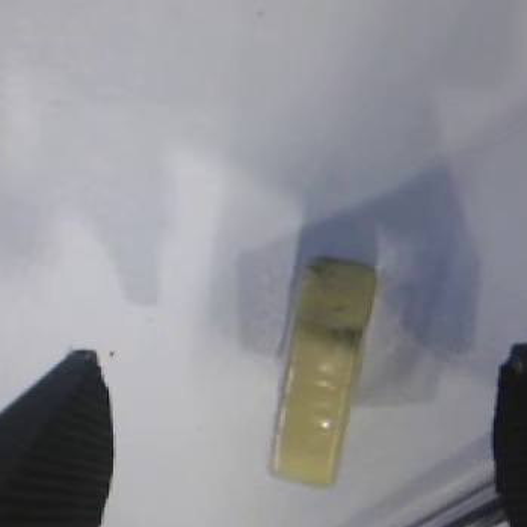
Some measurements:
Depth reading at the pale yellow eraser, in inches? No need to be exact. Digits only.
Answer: 5
